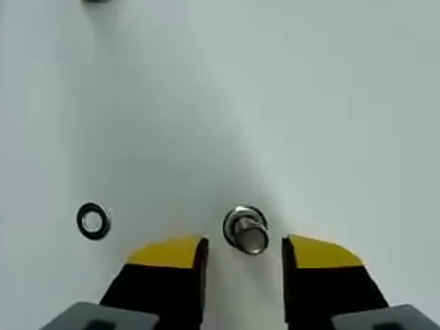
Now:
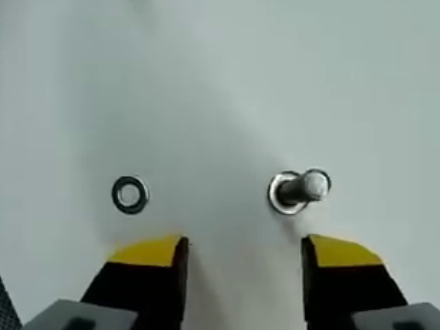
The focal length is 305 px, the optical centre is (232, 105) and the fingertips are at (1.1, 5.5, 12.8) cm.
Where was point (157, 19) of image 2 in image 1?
[126, 38]
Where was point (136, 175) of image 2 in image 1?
[98, 202]
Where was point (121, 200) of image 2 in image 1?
[85, 226]
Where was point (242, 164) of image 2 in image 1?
[213, 181]
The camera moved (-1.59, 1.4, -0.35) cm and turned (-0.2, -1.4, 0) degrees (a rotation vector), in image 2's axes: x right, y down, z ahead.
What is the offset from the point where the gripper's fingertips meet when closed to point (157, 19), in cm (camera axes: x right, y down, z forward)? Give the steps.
Same point in image 1: (126, 38)
Lens distortion: too large to triangulate
Depth ≈ 17.6 cm
Right of the camera ≈ -4.6 cm
Down from the camera ≈ -5.2 cm
From the fingertips = (right, down, depth) - fingertips = (-4.6, -5.2, 17.6) - (1.1, 5.5, 12.8) = (-5.7, -10.7, 4.8) cm
Would closing now pinch that exact spot? no
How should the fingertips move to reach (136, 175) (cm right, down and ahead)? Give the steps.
Same point in image 1: (98, 202)
Lens distortion: too large to triangulate
Depth ≈ 14.4 cm
Right of the camera ≈ -4.8 cm
Down from the camera ≈ 3.5 cm
From the fingertips = (right, down, depth) - fingertips = (-4.8, 3.5, 14.4) - (1.1, 5.5, 12.8) = (-5.9, -2.0, 1.6) cm
Would closing now pinch that exact spot? no
